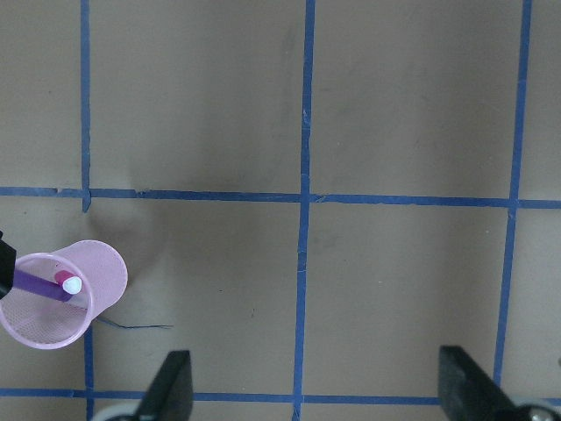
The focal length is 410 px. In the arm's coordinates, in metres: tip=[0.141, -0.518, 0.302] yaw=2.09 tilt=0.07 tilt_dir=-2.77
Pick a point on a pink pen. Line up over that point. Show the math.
Pink pen: pixel (67, 280)
Going straight down, the gripper lands at: (290, 250)
Offset right in the picture ≈ -0.218 m
Offset up in the picture ≈ -0.013 m
Picture right, in the arm's axes = (cos(yaw), sin(yaw)) = (cos(2.09), sin(2.09)) = (-0.496, 0.868)
Picture up, in the arm's axes = (-sin(yaw), cos(yaw)) = (-0.868, -0.496)
Move = offset right × picture right + offset up × picture up = -0.218 × (-0.496, 0.868) + (-0.013) × (-0.868, -0.496) = (0.119, -0.183) m
New position = tip + move = (0.141, -0.518) + (0.119, -0.183) = (0.260, -0.701) m
Length of the move = √(0.119² + (-0.183)²) = 0.218 m
Lined up to begin with (within 0.02 m)? 0.218 ≥ 0.02, so no
